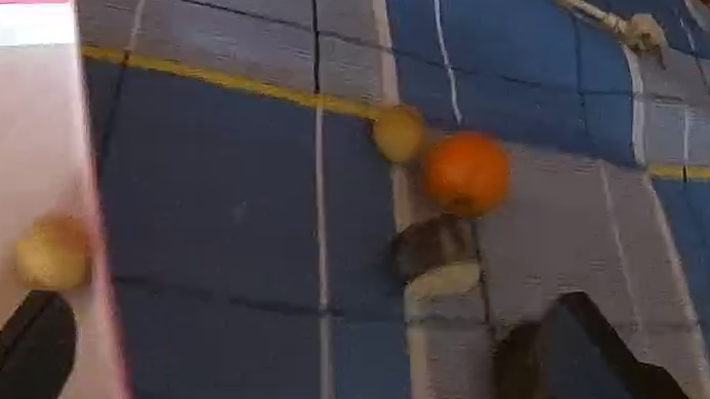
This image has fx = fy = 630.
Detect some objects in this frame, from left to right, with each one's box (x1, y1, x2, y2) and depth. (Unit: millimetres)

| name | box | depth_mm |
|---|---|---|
| dark cylindrical vegetable piece | [391, 215, 481, 297] | 231 |
| orange fruit | [423, 131, 509, 217] | 260 |

